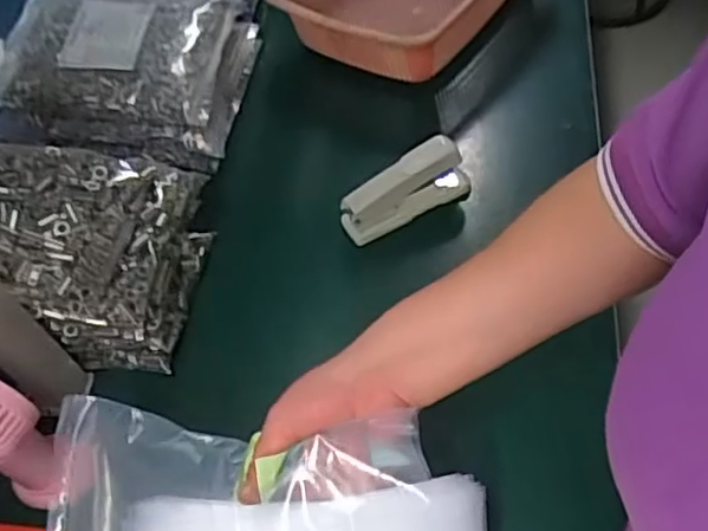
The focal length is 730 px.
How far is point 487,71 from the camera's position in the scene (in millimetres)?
837

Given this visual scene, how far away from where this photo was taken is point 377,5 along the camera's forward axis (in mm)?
880

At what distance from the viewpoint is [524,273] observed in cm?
40.1

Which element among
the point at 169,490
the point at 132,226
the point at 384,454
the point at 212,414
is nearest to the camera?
the point at 384,454

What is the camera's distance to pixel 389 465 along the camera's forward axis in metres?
0.412

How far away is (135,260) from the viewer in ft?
1.938

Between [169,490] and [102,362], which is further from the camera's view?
[102,362]

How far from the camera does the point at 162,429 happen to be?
0.471m

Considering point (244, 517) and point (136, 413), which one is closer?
point (244, 517)

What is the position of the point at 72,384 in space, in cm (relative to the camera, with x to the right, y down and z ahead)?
(-22.9, 10.2, 63.6)

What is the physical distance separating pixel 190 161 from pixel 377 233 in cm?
22.4

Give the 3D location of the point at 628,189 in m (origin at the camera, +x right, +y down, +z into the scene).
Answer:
(0.143, -0.039, 0.370)

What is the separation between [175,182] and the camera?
0.643 metres

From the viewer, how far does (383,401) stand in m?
0.415

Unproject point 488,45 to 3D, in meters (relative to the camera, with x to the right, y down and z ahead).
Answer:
(0.156, -0.246, 0.848)

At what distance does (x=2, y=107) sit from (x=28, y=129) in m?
0.030

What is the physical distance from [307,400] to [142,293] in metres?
0.210

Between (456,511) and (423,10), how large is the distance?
66.7cm

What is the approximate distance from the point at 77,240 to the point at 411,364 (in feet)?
0.935

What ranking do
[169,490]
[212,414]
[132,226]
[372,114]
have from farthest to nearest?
1. [212,414]
2. [372,114]
3. [132,226]
4. [169,490]

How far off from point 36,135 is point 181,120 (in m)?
0.161

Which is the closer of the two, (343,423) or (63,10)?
(343,423)

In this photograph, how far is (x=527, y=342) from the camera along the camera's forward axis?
411 millimetres
